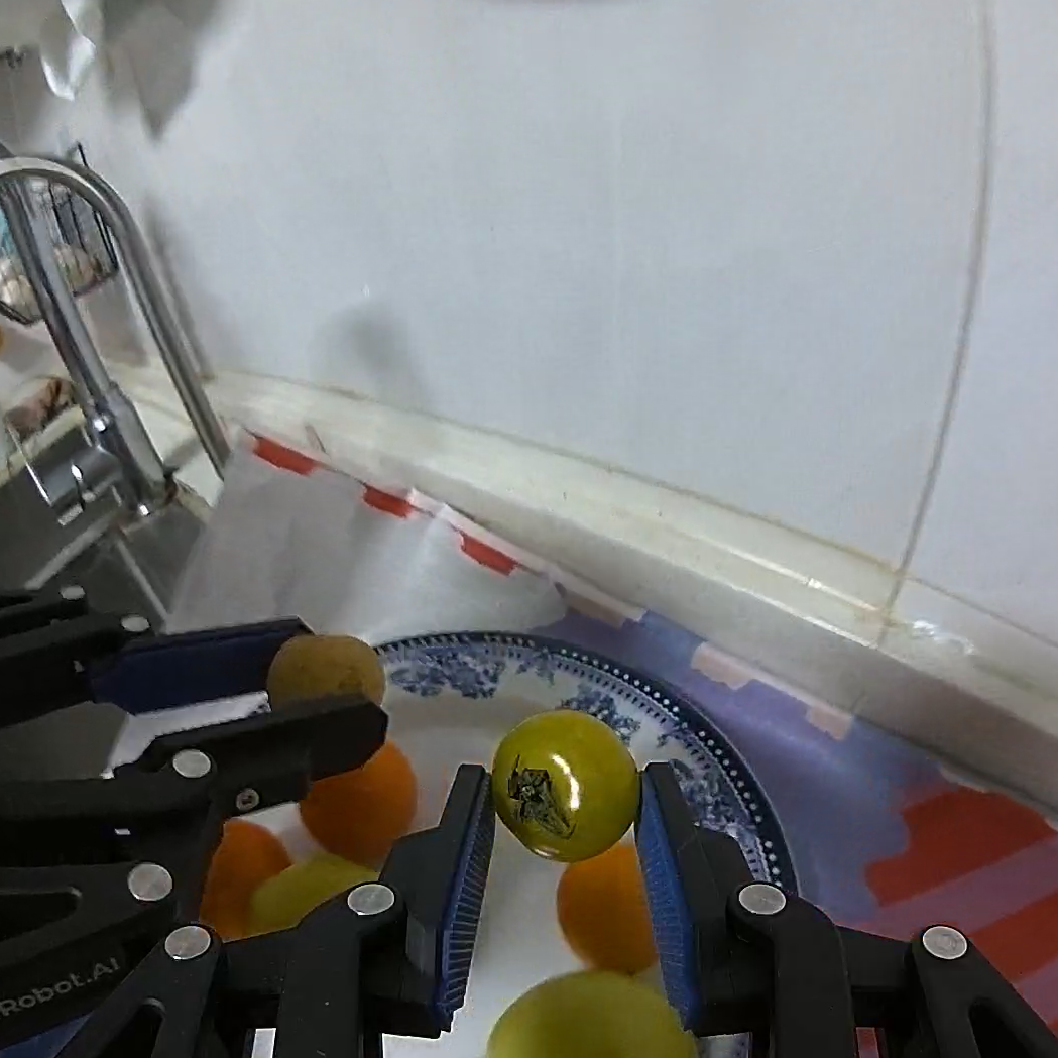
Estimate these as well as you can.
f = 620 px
Input: Suppose the tap and the yellow-green cherry tomato at x=567, y=800 swapped spots. In the image, which side of the yellow-green cherry tomato at x=567, y=800 would the tap then be on: left or right?
Output: right
Input: If something moved straight from the lens to each object at the same pace, which trip, to the tap or the yellow-green cherry tomato at x=567, y=800, would be quicker?
Output: the yellow-green cherry tomato
Input: If the yellow-green cherry tomato at x=567, y=800 were moved halfway toward the tap, would it then be left of the tap in the camera's view?
Output: no
Input: If a sonar at the camera pinged, whose echo would come back first, the yellow-green cherry tomato at x=567, y=800 or the tap?
Output: the yellow-green cherry tomato
